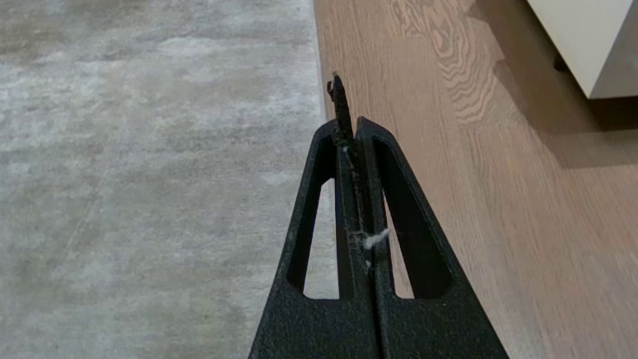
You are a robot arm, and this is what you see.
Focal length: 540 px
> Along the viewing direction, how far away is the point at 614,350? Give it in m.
About 0.763 metres
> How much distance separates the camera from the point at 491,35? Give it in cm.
About 124.7 centimetres
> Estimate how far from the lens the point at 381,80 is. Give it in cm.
About 115.3 centimetres
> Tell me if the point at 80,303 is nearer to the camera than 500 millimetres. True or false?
False
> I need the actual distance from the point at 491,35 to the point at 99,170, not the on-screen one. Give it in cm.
About 92.0 centimetres
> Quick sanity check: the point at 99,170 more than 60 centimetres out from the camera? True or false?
True
